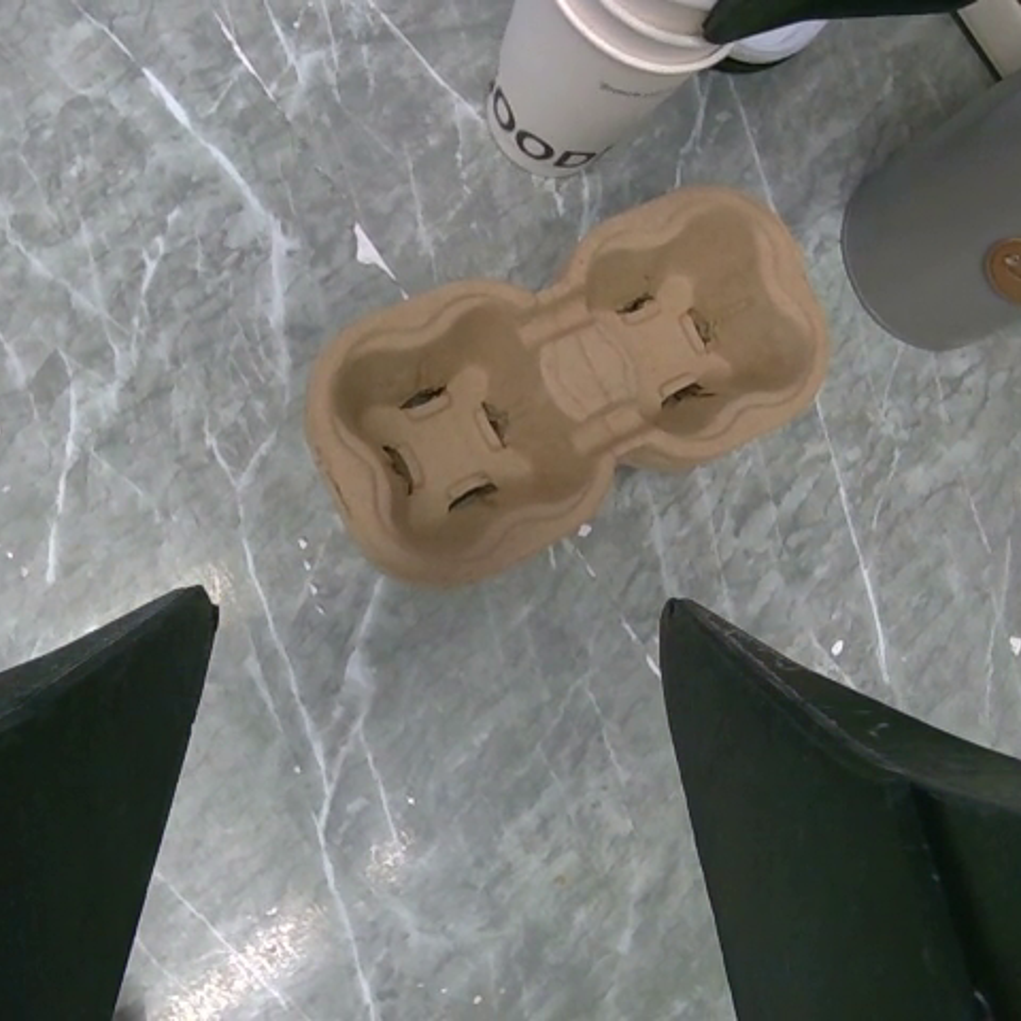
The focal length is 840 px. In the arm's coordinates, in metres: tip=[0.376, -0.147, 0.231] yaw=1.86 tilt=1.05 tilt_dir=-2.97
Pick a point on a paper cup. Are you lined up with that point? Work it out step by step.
Paper cup: pixel (588, 69)
Where the gripper would land if lowered vertically: (350, 635)
Offset right in the image ≈ 0.073 m
Offset up in the image ≈ 0.206 m
Image right, in the arm's axes = (cos(yaw), sin(yaw)) = (cos(1.86), sin(1.86)) = (-0.285, 0.958)
Image up, in the arm's axes = (-sin(yaw), cos(yaw)) = (-0.958, -0.285)
Move = offset right * image right + offset up * image up = 0.073 * (-0.285, 0.958) + 0.206 * (-0.958, -0.285) = (-0.218, 0.011) m
New position = tip + move = (0.376, -0.147) + (-0.218, 0.011) = (0.158, -0.136) m
Length of the move = sqrt((-0.218)^2 + 0.011^2) = 0.218 m
Lined up (within 0.02 m)? 0.218 >= 0.02, so no
